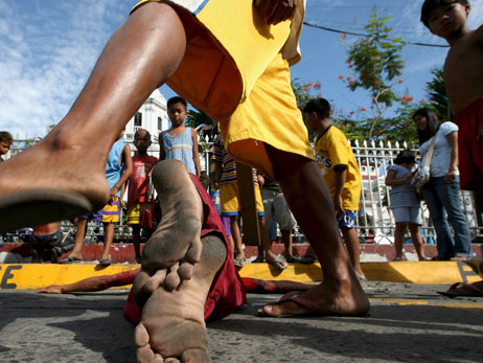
longest side of the boy in yellow shirt at 337,173 (meters): 1.32
distance from camera to the boy in yellow shirt at 337,173 (meters): 2.99
